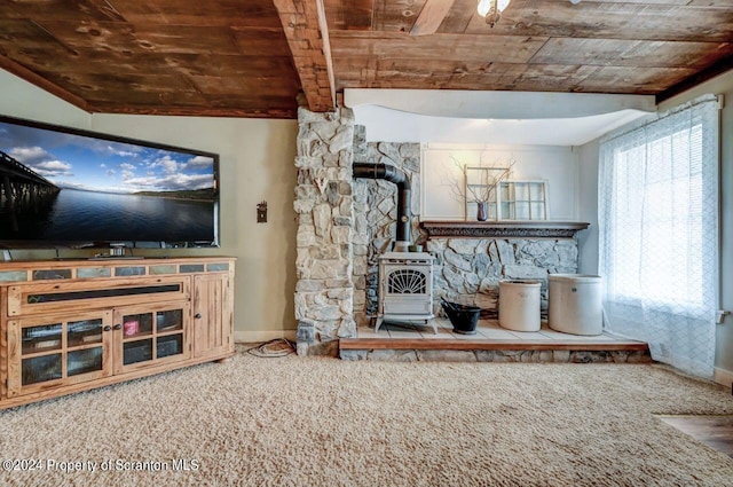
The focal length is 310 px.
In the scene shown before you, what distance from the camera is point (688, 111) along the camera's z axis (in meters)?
2.33

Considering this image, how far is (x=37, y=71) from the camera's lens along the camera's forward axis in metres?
2.35

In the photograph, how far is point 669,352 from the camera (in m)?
2.44

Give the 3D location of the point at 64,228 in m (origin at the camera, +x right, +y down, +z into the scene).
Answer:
(-2.03, -0.10, 2.11)

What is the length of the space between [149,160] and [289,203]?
113 centimetres

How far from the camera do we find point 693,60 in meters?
2.21

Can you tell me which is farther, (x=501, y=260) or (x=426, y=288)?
(x=501, y=260)

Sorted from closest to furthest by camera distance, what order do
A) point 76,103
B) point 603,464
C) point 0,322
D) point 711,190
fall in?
1. point 603,464
2. point 0,322
3. point 711,190
4. point 76,103

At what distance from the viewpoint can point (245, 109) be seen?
2.98 m

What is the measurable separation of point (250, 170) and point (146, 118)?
1074 millimetres

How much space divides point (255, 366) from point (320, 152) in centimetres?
180

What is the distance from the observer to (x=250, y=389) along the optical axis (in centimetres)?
205

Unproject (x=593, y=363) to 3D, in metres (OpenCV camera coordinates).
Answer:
(1.85, 0.98, 2.56)

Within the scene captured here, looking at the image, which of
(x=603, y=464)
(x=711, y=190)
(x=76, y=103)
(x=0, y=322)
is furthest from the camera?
(x=76, y=103)

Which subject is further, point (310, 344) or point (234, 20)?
point (310, 344)

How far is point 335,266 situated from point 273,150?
1306 mm

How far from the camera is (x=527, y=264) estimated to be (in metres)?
3.56

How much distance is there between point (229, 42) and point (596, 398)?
10.7ft

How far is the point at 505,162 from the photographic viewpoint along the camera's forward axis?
3.62 meters

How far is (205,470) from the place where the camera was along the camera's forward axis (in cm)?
132

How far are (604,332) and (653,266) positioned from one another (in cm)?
74

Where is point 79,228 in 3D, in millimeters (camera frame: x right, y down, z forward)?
(-1973, -102, 2156)

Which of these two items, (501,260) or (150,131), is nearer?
(150,131)
